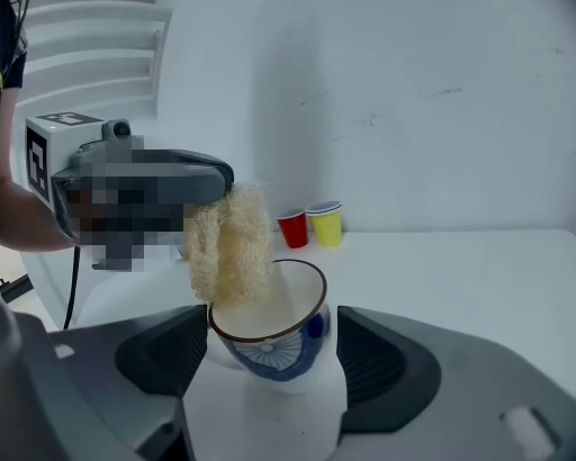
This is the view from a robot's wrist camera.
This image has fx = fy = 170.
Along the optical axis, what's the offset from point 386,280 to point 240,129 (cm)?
Something like 25.2 cm.
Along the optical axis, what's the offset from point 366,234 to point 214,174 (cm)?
Something like -24.8 cm.
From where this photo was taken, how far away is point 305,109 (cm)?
33.4 cm from the camera.
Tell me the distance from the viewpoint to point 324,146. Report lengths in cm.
35.1 cm.
